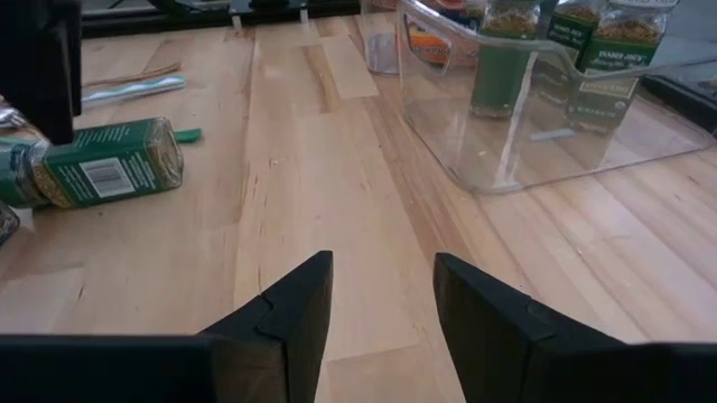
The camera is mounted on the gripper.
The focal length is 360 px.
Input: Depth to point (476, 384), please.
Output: 7.8 cm
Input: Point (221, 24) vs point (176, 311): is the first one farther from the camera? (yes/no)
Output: yes
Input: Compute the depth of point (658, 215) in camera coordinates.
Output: 23.2 cm
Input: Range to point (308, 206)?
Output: 25.1 cm
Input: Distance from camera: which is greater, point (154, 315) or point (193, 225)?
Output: point (193, 225)
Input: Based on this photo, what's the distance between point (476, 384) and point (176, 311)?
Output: 16.5 cm
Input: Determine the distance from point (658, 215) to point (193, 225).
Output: 30.2 cm
